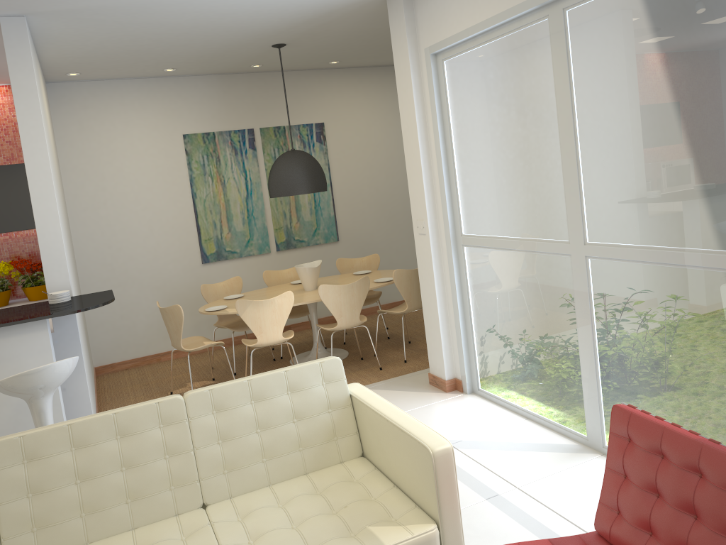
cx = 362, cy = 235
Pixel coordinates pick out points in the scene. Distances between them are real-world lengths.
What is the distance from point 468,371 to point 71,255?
3.64 meters

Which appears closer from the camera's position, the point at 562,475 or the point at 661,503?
the point at 661,503

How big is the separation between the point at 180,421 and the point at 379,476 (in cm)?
94

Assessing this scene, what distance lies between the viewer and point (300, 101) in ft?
25.4

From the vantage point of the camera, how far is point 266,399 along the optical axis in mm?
2992

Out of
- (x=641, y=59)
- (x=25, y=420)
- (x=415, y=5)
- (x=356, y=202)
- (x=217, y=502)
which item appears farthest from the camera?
(x=356, y=202)

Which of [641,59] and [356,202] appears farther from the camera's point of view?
[356,202]

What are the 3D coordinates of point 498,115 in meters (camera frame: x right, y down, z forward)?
(0.90, -0.80, 4.19)

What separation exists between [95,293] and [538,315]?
3.11 meters

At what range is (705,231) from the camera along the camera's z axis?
291cm

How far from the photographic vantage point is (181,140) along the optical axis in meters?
7.18

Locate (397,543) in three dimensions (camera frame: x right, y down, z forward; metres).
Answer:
(0.13, 1.16, 2.36)

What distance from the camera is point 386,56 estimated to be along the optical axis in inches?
298

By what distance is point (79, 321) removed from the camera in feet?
16.0

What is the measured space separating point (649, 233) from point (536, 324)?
1.17 metres

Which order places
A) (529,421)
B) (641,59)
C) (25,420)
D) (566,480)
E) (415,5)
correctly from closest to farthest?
(641,59) → (566,480) → (25,420) → (529,421) → (415,5)

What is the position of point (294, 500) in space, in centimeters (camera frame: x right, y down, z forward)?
(-30, 116, 275)

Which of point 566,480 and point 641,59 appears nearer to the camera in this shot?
point 641,59

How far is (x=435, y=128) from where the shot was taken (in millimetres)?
4806

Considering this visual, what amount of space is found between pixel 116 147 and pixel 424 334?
3.96m

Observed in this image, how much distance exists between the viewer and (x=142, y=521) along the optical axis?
8.80 ft

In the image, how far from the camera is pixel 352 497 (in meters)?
2.72

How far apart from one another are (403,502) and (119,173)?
547cm
